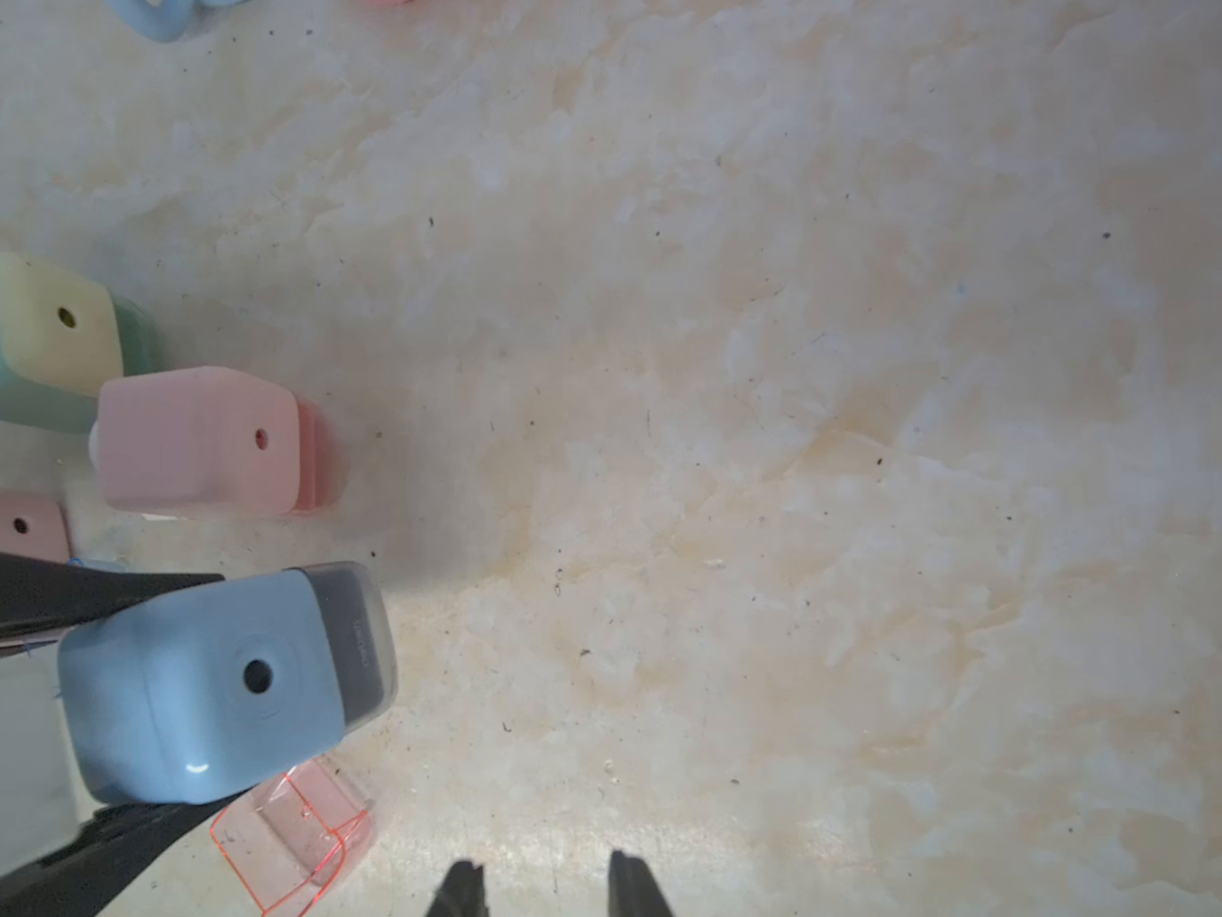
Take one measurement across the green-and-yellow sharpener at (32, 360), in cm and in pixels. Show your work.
Actual span ≈ 7.5 cm
Opposite edges: (19, 424), (54, 265)
Apparent span = sqrt((54 - 19)^2 + (424 - 265)^2) = 163 px
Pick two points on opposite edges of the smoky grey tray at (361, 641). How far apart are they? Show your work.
Actual span ≈ 4.9 cm
Opposite edges: (333, 563), (379, 713)
Apparent span = sqrt((379 - 333)^2 + (713 - 563)^2) = 157 px
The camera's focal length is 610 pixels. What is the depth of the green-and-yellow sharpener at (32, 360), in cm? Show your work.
Depth = focal length * actual span / apparent span = 610 * 7.5 / 163 = 28.1 cm
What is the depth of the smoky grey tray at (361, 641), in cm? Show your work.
Depth = focal length * actual span / apparent span = 610 * 4.9 / 157 = 19.0 cm
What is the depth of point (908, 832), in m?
0.256
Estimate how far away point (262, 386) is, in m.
0.258
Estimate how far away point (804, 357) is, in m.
0.269
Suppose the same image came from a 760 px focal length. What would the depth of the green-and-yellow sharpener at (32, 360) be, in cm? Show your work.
Depth = focal length * actual span / apparent span = 760 * 7.5 / 163 = 35.0 cm
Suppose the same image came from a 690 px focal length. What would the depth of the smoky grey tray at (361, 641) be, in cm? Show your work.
Depth = focal length * actual span / apparent span = 690 * 4.9 / 157 = 21.5 cm
